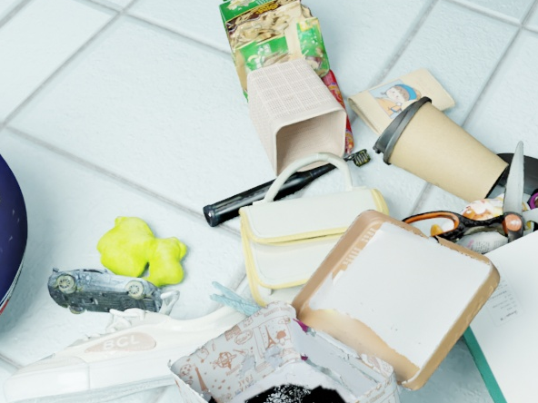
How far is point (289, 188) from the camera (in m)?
0.959
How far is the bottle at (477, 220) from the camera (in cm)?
91.7
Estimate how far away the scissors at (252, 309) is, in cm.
82.1
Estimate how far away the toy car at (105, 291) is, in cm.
86.2
